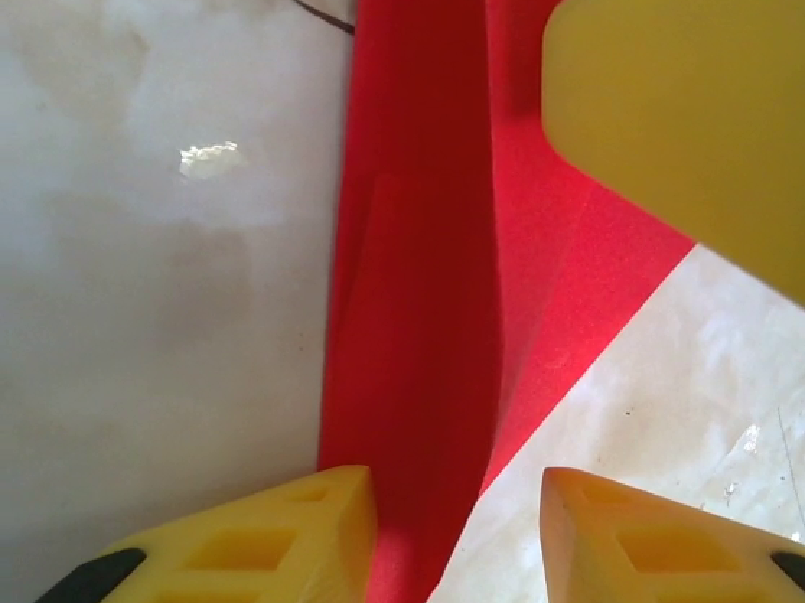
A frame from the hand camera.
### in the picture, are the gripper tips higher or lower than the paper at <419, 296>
Lower

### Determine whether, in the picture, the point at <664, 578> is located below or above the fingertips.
Below

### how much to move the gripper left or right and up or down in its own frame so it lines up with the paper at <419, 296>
0.2 inches left and 1.3 inches up

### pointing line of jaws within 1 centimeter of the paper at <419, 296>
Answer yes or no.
No

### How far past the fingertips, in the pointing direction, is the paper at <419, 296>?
0.3 inches

